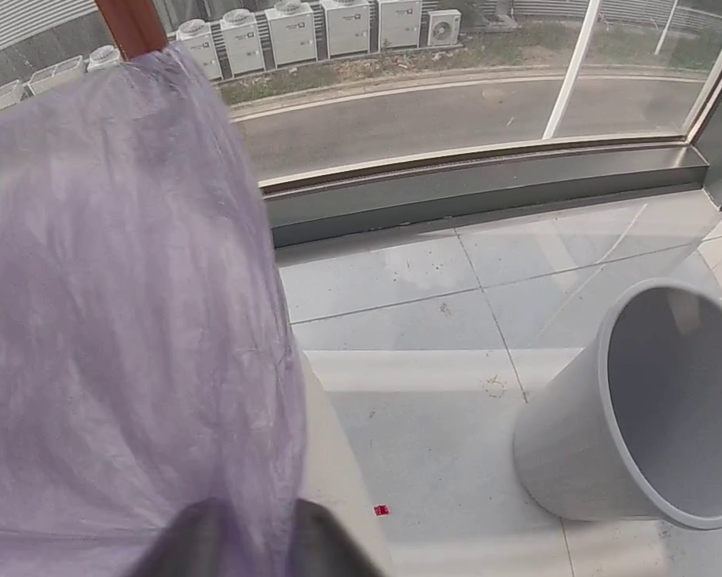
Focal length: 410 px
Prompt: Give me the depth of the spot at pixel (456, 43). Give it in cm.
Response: 51.5 centimeters

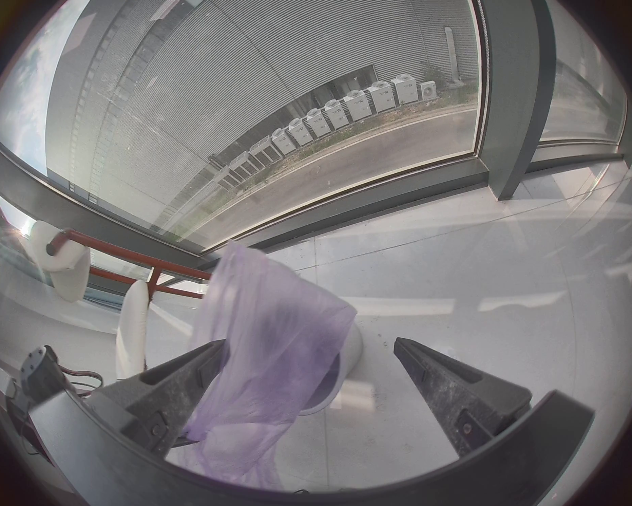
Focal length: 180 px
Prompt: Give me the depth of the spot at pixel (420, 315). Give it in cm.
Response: 41.0 centimeters

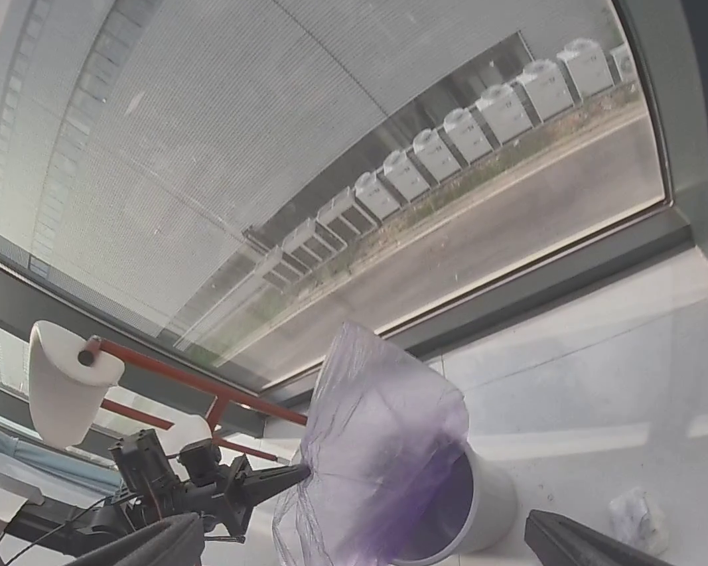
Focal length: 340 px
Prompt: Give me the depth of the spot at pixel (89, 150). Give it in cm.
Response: 57.8 centimeters

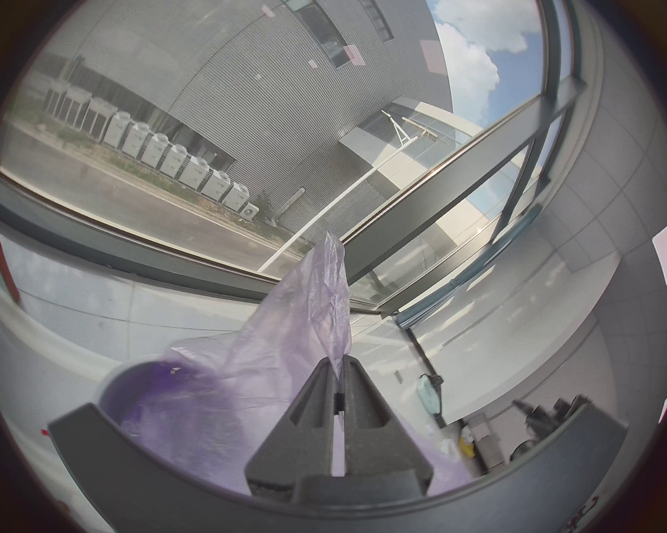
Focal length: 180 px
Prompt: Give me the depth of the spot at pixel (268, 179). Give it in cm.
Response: 42.6 centimeters

